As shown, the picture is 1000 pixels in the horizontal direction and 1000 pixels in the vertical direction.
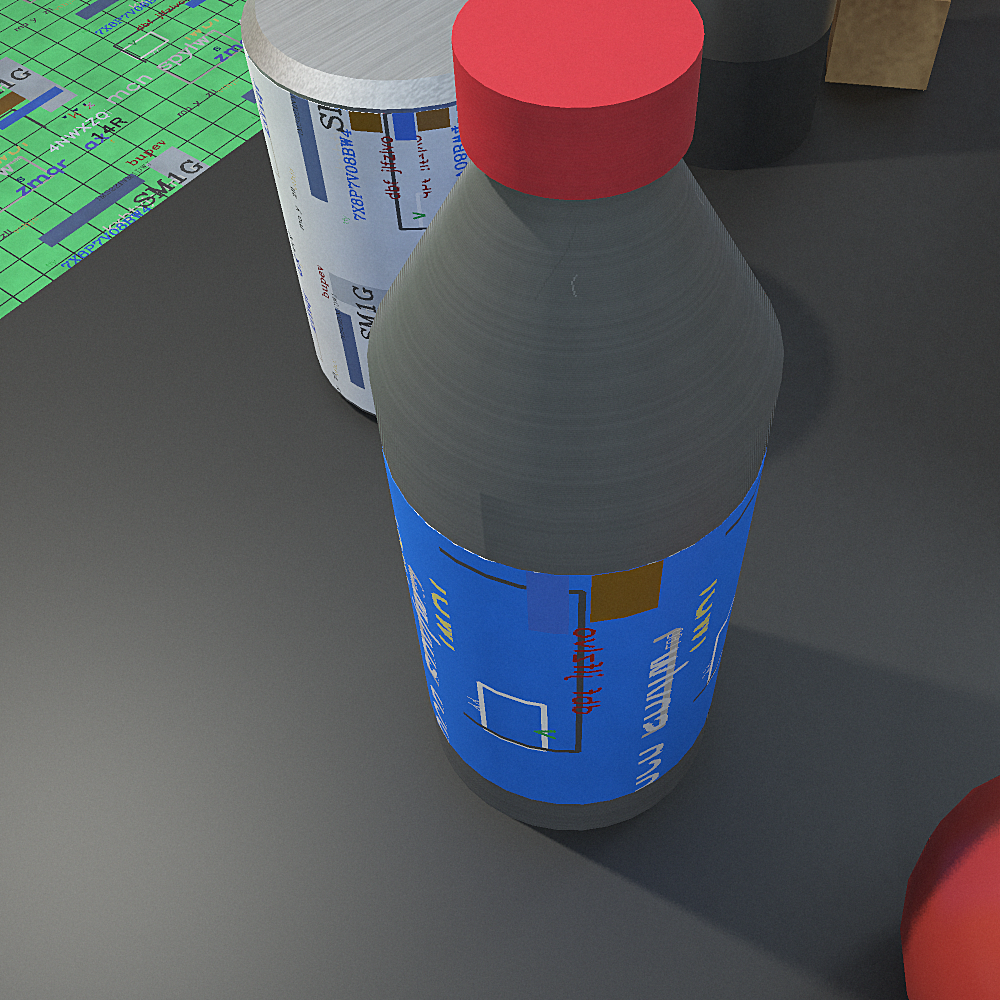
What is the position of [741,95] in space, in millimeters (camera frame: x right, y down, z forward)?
(74, -125, 371)

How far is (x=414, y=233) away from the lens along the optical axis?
0.896ft

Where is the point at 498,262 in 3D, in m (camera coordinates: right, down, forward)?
(0.000, -0.031, 0.156)

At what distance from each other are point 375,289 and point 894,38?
22.2 centimetres

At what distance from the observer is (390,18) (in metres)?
0.259

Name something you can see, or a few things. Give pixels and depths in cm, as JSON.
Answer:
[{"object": "bottle", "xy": [574, 413], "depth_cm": 16.1}]

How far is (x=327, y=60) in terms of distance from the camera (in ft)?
0.823

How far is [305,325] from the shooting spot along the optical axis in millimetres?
360

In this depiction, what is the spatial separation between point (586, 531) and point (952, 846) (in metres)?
0.095

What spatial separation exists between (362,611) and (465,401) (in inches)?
5.66

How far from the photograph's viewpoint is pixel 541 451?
0.164 meters

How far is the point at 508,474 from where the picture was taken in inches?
6.56

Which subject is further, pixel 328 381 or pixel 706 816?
pixel 328 381

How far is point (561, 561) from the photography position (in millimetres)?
178

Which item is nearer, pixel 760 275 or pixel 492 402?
pixel 492 402

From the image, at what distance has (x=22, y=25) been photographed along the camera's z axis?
165.5 cm

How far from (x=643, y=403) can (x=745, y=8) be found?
0.761ft

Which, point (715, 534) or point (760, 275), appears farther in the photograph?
point (760, 275)
